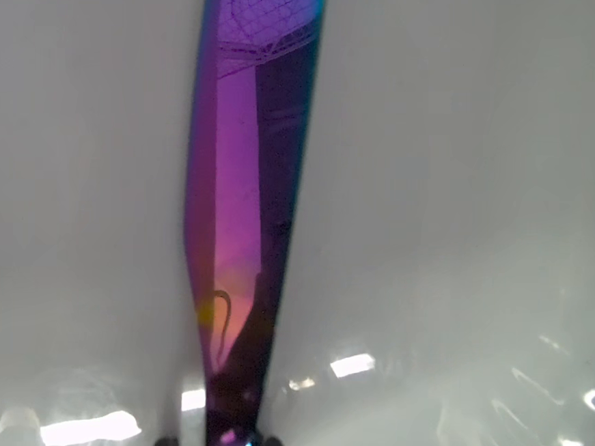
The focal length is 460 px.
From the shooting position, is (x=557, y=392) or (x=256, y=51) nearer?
(x=256, y=51)

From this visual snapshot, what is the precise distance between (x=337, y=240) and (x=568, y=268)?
0.144 ft

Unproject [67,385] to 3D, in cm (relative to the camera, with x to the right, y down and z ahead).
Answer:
(-4.5, 3.0, 8.5)

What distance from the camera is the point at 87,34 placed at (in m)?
0.06

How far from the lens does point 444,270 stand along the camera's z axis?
0.09m

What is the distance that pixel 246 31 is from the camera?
6.6 cm

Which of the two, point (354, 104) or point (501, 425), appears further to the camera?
point (501, 425)

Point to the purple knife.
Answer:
[253,127]

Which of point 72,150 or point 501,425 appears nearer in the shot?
point 72,150

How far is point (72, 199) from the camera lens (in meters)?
0.07

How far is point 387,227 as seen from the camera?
0.09m

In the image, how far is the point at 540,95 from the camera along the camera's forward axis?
0.08 metres

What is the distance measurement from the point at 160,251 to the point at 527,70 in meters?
0.07

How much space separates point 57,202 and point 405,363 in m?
0.07

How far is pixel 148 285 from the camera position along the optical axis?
0.08 meters

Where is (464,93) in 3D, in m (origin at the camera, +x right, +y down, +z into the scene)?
(0.026, -0.020, 0.081)

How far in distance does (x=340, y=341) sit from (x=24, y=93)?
0.07 metres

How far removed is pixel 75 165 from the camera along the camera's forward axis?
7.1cm
